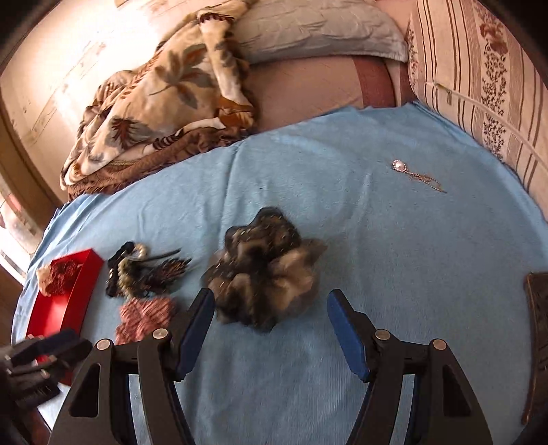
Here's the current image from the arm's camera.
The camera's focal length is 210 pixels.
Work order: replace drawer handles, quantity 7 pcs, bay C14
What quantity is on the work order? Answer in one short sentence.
The quantity is 7 pcs.
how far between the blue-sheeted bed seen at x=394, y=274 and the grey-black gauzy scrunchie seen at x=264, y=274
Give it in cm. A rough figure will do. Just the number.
11
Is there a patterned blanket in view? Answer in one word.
Yes
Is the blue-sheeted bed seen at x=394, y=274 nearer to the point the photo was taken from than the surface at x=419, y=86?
Yes.
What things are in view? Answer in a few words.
Scrunchies, hair accessories, a box, a necklace, a patterned blanket, pillows, a bed.
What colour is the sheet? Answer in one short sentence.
The sheet is blue.
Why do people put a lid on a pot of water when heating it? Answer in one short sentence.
A lid traps heat so the water boils faster.
